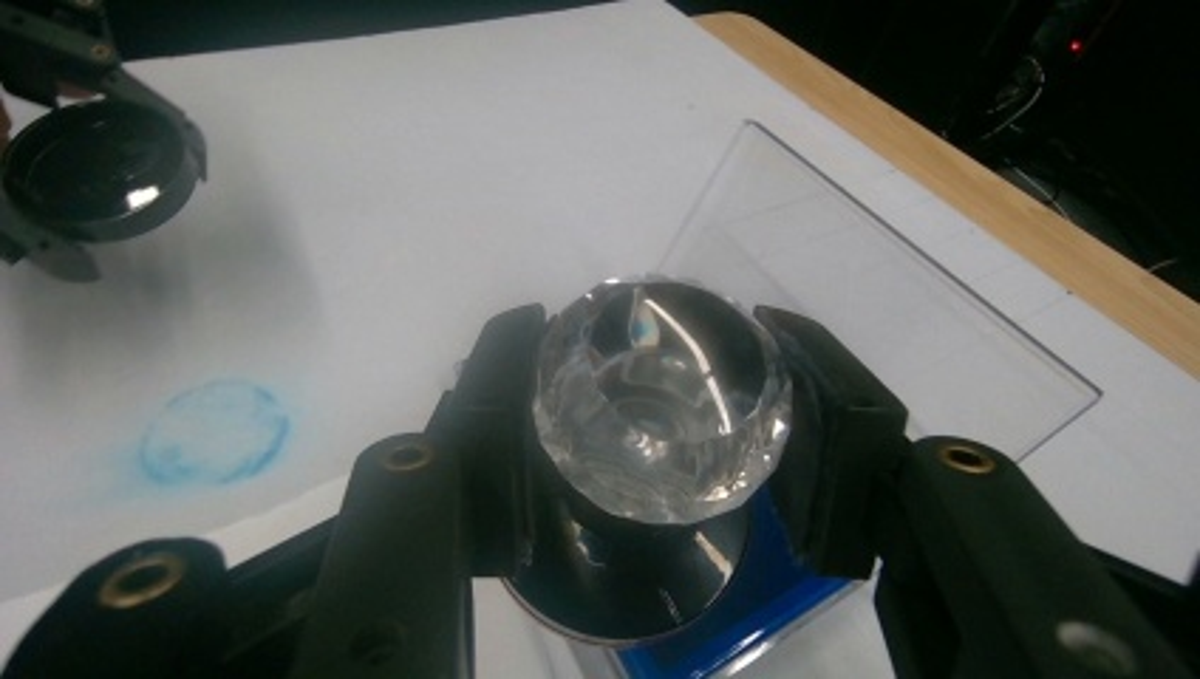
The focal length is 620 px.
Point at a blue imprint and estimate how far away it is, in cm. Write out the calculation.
Position in the image: (213, 439)
Endpoints: (148, 431), (287, 431)
Span in the image = 287 − 148 = 139 px
Real span ≈ 4.8 cm
Depth = focal length × real span ÷ span in the image = 620 × 4.8 ÷ 139 = 21.4 cm
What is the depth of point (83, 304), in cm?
25.1
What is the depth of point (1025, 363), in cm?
16.6
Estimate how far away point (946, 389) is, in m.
0.186
